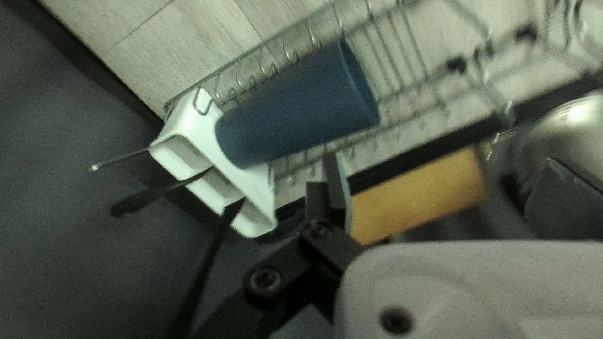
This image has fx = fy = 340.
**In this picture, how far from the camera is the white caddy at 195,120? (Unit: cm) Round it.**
About 32 cm

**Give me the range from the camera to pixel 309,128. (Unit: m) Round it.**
About 0.30 m

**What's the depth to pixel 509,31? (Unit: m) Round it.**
About 0.34 m

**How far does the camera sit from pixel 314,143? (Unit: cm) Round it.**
About 32 cm

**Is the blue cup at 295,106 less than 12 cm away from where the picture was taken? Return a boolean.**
False

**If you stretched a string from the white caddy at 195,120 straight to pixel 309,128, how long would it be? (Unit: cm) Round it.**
About 11 cm

